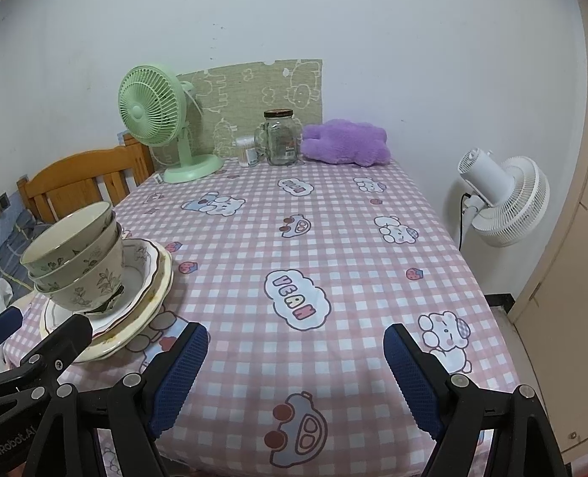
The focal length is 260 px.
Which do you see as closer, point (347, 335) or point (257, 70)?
point (347, 335)

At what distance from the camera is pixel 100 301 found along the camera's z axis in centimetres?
20.8

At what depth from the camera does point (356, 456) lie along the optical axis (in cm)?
14.3

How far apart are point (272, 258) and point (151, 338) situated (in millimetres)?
185

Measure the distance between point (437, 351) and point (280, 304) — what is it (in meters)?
0.176

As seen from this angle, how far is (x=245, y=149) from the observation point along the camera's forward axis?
0.636m

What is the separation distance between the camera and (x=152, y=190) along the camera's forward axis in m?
0.590

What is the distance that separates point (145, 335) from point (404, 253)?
0.348 meters

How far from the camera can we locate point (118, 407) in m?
0.051

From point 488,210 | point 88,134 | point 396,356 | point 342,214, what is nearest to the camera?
point 396,356

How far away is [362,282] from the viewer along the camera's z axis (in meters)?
0.301

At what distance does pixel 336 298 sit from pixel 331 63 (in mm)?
619

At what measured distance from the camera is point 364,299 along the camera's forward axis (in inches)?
11.06

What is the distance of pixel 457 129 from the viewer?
638mm

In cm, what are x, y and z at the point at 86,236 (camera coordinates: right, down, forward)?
(-18.8, -0.6, 18.2)

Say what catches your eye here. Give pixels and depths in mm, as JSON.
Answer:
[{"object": "white fan", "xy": [503, 199], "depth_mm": 523}, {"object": "pink checked cloth", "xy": [339, 263], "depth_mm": 332}]

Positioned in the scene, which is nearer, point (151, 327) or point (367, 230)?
point (151, 327)

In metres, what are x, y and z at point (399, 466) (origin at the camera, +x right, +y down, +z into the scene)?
(0.082, 0.172, 0.129)
